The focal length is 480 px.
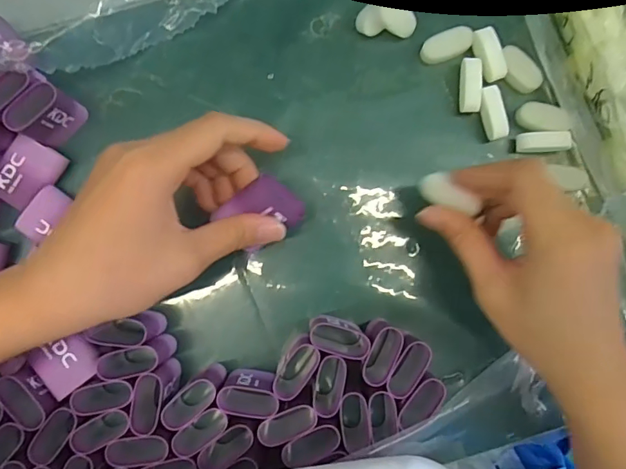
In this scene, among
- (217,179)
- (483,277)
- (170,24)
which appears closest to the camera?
(483,277)

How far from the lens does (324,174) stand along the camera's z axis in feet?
1.05

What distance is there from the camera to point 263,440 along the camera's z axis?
0.27 metres

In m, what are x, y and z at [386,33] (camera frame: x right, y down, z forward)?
(0.049, -0.133, 0.316)

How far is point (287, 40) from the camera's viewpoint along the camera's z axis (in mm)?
318

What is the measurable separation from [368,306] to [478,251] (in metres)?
0.10

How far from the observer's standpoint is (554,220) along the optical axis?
0.21m

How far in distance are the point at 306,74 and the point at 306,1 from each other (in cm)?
4.8

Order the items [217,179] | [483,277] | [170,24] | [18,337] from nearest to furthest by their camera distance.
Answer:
[18,337]
[483,277]
[217,179]
[170,24]

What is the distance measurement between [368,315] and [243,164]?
0.442 feet

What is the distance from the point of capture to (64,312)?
0.20m

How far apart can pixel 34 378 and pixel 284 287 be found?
0.16 metres

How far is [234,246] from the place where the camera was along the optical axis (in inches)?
9.65

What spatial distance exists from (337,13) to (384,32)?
0.109ft

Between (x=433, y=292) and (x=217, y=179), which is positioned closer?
(x=217, y=179)

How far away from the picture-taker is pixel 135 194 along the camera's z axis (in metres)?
0.20

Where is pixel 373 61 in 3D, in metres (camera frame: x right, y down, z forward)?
(0.040, -0.115, 0.317)

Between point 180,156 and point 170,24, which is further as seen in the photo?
point 170,24

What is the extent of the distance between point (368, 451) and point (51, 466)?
17.5 cm

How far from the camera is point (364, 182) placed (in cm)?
32.2

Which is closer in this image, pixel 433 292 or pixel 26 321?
pixel 26 321

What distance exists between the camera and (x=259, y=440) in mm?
266

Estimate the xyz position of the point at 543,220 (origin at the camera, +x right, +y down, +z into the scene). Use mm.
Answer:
(103, -6, 213)
